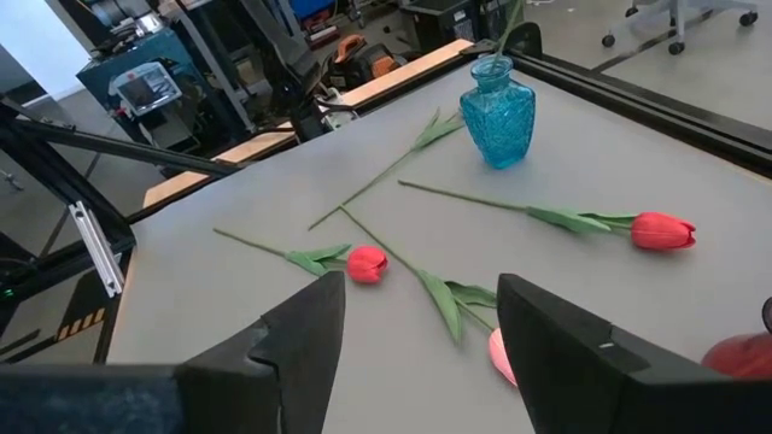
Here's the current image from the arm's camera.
**Is the blue vase at (499, 103) narrow enough for the fingers, given they open to 5 centimetres? (Y/N)**
N

**On screen, relative to the blue vase at (499, 103), is the leaf at (567, 218) up or down?**
Down

**Looking through the camera, how would the green stem at (497, 204) have to move, left/right, up/down and forward/back, to end up at the leaf at (567, 218)? Give it in centimetres.**
Right: 5.0 centimetres, down: 1.7 centimetres, back: 6.9 centimetres

